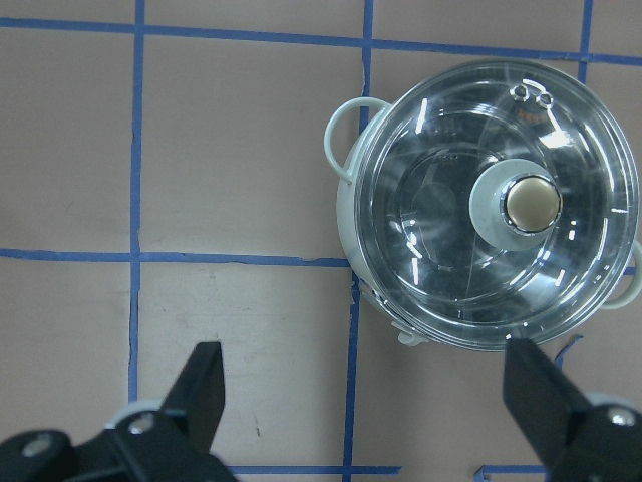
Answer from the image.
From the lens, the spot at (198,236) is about 502 mm away.
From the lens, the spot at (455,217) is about 458 mm away.
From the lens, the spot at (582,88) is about 376 mm away.
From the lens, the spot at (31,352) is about 499 mm away.
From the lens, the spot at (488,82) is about 383 mm away.
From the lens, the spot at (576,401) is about 108 mm away.
